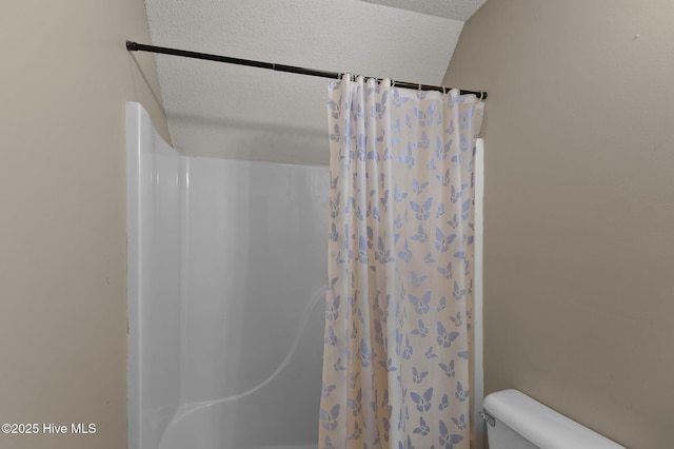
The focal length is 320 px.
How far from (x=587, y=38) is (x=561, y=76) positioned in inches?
4.7

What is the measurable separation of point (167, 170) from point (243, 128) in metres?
0.48

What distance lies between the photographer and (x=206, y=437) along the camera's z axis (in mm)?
1774

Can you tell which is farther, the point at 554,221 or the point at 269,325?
the point at 269,325

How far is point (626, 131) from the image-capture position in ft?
3.01

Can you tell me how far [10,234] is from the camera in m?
0.53

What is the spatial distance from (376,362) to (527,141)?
41.4 inches

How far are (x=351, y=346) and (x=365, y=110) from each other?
916mm

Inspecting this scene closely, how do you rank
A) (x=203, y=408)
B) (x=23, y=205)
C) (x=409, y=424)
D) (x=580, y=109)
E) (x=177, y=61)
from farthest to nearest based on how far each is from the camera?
1. (x=203, y=408)
2. (x=177, y=61)
3. (x=409, y=424)
4. (x=580, y=109)
5. (x=23, y=205)

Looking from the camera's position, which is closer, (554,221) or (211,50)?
(554,221)

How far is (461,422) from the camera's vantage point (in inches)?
51.3

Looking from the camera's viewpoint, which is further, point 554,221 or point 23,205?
point 554,221

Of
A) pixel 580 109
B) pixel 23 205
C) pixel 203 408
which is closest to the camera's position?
pixel 23 205

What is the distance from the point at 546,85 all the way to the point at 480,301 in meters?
0.92

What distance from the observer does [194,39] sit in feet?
4.91

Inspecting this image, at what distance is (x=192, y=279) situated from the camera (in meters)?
1.83

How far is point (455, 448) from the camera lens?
130 cm

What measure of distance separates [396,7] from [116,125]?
1.32 meters

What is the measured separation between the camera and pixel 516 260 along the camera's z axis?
1295mm

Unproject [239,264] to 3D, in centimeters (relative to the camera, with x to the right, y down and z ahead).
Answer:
(-58, 24, 191)

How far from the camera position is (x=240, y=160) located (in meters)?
1.91

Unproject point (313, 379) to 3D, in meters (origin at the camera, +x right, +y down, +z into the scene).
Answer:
(-0.14, 0.94, 1.94)

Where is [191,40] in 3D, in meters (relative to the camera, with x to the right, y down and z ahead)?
(-0.69, -0.87, 1.50)
